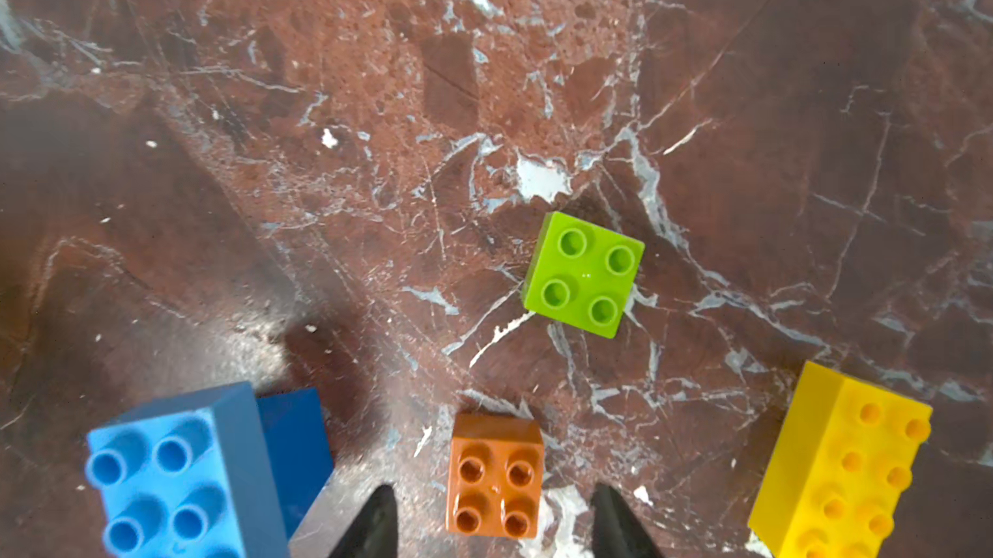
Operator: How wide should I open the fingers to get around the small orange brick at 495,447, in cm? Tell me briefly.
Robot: The small orange brick at 495,447 measures 3.1 cm across.
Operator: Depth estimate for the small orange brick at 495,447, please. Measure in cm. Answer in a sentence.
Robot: Measured from the camera, the small orange brick at 495,447 is 14.8 cm away.
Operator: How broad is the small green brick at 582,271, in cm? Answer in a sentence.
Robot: The real width of the small green brick at 582,271 is roughly 3.4 cm.
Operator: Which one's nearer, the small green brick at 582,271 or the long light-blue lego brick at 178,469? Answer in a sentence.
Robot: Comparing how far the small green brick at 582,271 and the long light-blue lego brick at 178,469 are from the camera, the nearer is the long light-blue lego brick.
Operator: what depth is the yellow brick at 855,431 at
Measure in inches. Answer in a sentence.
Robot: The distance from the camera to the yellow brick at 855,431 is 5.8 in.
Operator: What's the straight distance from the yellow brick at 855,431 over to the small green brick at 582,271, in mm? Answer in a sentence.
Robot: The 3D distance between the yellow brick at 855,431 and the small green brick at 582,271 comes to 106 mm.
